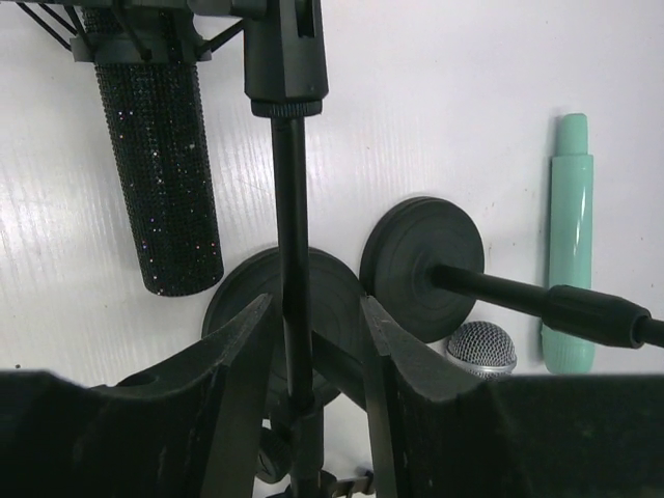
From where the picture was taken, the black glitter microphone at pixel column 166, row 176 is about 6.6 inches away.
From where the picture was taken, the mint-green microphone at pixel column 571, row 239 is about 13.9 inches away.
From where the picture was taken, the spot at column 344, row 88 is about 10.0 inches away.
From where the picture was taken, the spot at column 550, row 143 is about 14.1 inches away.
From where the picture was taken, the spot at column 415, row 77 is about 11.0 inches away.
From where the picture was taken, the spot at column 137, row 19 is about 5.3 inches away.
